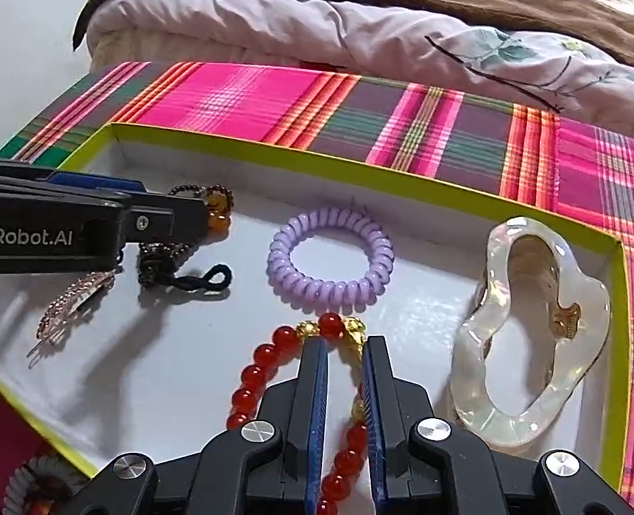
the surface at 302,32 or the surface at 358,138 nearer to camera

The closer one is the surface at 358,138.

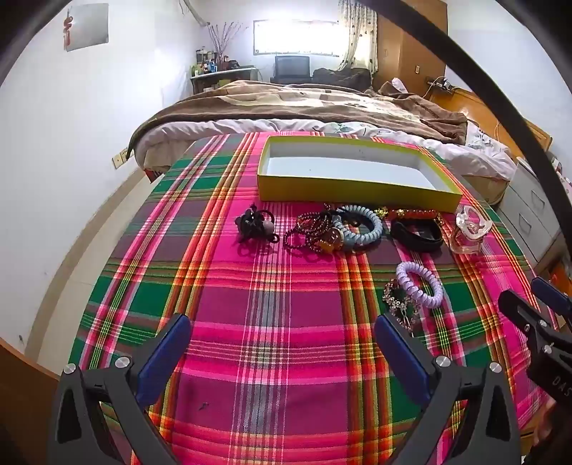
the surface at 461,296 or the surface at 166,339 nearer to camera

The closer one is the surface at 166,339.

